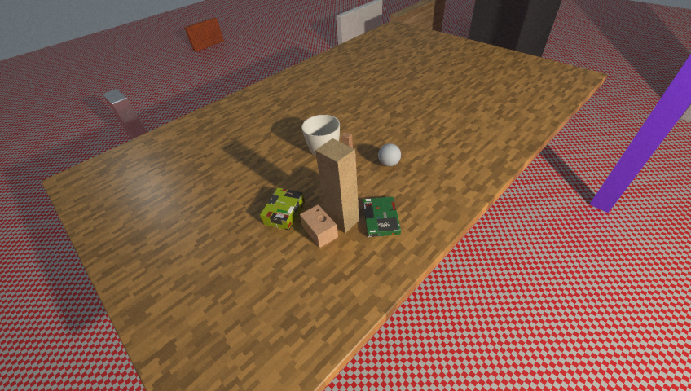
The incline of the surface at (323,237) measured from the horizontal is 89°.
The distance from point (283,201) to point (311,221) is 95 mm.
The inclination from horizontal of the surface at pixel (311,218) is 0°.
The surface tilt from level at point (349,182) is 90°.
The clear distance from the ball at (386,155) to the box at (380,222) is 104 mm.
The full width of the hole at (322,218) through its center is 18 mm.
